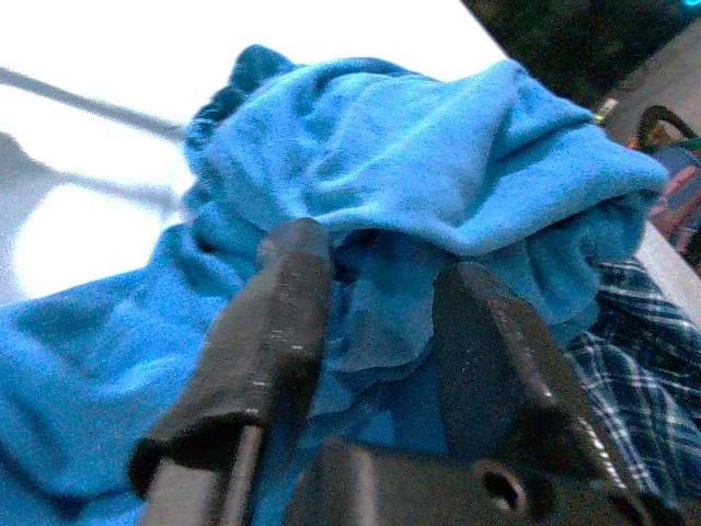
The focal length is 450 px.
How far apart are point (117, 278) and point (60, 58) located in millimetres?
143

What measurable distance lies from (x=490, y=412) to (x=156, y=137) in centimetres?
20.8

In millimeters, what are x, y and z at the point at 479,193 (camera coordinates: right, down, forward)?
(37, -19, 125)

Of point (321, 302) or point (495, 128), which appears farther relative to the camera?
point (495, 128)

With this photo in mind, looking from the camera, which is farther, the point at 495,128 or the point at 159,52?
the point at 159,52

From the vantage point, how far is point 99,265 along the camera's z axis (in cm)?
16.7

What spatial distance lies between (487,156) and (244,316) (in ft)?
0.31

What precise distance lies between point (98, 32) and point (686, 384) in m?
0.34

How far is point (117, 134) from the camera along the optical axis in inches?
8.15

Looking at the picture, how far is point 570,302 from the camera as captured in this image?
14.1 centimetres

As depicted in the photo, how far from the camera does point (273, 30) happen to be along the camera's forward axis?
13.30 inches

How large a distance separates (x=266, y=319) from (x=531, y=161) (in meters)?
0.11

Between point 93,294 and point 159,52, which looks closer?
point 93,294

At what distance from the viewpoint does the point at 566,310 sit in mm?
142

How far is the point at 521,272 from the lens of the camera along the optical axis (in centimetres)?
13.0

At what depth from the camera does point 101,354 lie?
0.12 meters

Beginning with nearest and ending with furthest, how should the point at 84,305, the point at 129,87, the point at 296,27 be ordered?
the point at 84,305 → the point at 129,87 → the point at 296,27

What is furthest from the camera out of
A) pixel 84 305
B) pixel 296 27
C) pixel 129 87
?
pixel 296 27

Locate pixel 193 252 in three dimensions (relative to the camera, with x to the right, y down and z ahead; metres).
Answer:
(-0.049, -0.002, 0.140)

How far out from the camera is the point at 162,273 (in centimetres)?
14.3

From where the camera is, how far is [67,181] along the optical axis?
7.14 inches

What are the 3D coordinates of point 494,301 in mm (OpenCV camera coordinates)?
(25, 7, 76)

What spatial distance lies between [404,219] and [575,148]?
6.3 centimetres
